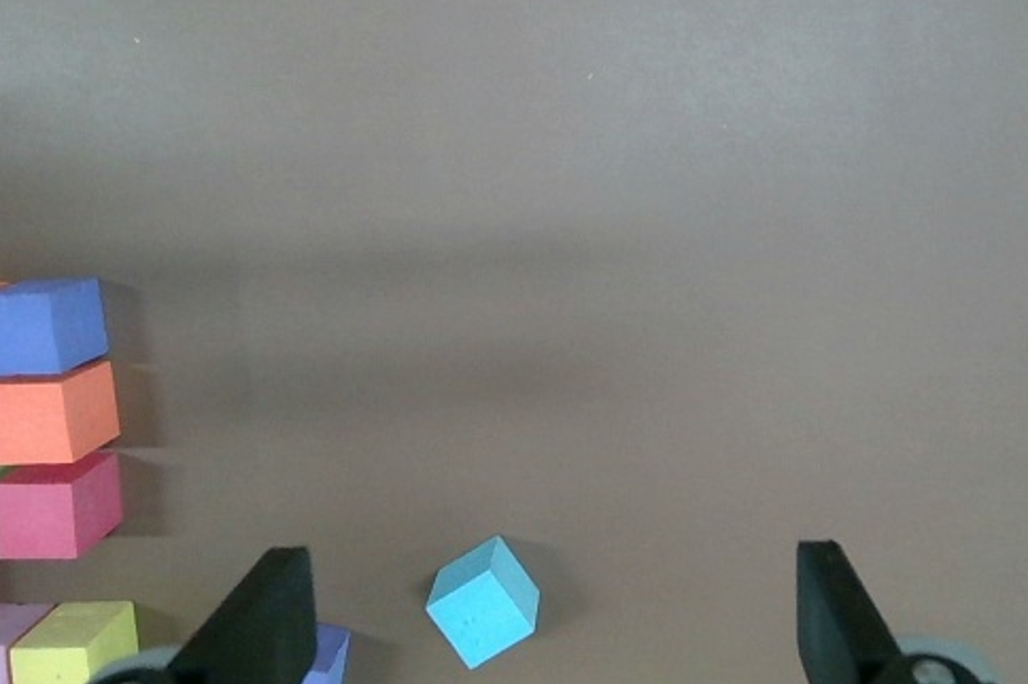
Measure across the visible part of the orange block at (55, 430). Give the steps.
Actual size ≈ 6.1 cm
Edges: (46, 379), (61, 461)
Size in the image = √((61 − 46)² + (461 − 379)²) = 83 px
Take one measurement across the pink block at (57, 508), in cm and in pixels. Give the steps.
Actual size ≈ 6.7 cm
Edges: (53, 465), (62, 556)
Size in the image = √((62 − 53)² + (556 − 465)²) = 91 px
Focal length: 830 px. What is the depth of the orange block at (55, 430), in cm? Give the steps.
Distance from the camera = focal length × actual size ÷ size in the image = 830 × 6.1 ÷ 83 = 61.0 cm
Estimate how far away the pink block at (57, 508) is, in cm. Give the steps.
Distance from the camera = focal length × actual size ÷ size in the image = 830 × 6.7 ÷ 91 = 61.1 cm
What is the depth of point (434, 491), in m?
0.663
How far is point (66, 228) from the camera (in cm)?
63.3
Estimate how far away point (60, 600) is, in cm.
68.0
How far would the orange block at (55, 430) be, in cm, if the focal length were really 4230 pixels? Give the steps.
Distance from the camera = focal length × actual size ÷ size in the image = 4230 × 6.1 ÷ 83 = 310.9 cm
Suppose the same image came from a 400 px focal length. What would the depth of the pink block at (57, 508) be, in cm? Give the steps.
Distance from the camera = focal length × actual size ÷ size in the image = 400 × 6.7 ÷ 91 = 29.5 cm
